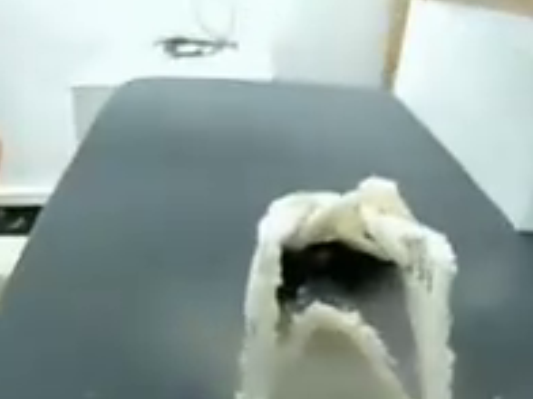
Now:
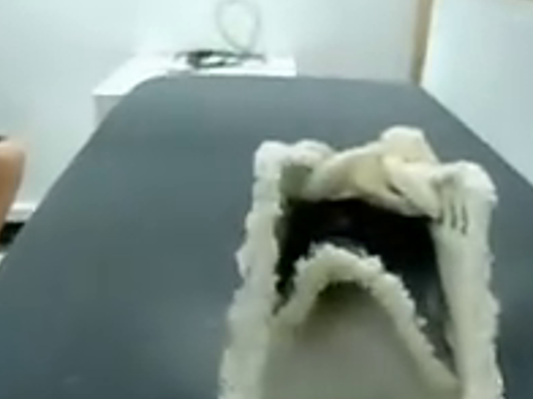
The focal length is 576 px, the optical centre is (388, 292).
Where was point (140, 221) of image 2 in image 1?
[135, 239]
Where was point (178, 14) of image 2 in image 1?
[155, 5]
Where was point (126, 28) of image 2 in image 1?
[105, 16]
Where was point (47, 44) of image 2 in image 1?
[26, 31]
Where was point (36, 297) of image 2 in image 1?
[46, 316]
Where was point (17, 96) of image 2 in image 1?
out of view
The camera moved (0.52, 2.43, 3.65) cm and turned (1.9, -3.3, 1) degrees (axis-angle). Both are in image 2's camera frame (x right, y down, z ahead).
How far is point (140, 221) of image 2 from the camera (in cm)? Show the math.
Match in image 1: (135, 239)
Lens distortion: too large to triangulate
Estimated depth ≈ 33.5 cm
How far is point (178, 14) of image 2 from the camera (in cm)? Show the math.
Match in image 1: (155, 5)
Lens distortion: too large to triangulate
Estimated depth ≈ 132.7 cm
